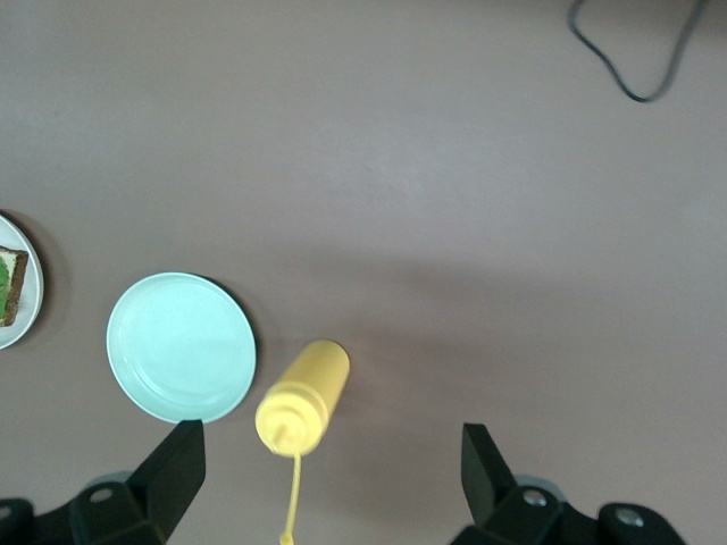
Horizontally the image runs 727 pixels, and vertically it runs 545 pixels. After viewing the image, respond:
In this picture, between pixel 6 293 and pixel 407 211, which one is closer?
pixel 407 211

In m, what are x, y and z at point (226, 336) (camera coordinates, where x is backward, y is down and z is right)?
(-0.558, 0.079, -0.178)

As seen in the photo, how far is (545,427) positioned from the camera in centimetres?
53.4

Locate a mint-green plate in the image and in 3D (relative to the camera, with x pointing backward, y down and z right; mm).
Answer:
[182,346], at (-568, 94, -239)

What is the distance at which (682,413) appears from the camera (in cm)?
51.4

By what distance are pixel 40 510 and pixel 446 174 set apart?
74.4 centimetres

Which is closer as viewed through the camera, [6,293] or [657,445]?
[657,445]

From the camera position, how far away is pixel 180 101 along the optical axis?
53.2 centimetres

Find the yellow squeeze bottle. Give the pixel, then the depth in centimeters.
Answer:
(302,395), 39.4 centimeters

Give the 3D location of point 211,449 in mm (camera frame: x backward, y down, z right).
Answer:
(-592, 237, -209)

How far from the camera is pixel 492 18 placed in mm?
481

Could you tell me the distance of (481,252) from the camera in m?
0.516

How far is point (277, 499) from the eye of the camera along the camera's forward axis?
1.941 ft

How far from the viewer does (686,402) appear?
51.2 cm

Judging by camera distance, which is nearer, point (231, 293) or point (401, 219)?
point (401, 219)

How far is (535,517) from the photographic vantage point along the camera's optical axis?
98 mm

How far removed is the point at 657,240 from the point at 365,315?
0.345m

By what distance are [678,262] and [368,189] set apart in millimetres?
362

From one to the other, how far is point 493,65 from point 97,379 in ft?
2.117
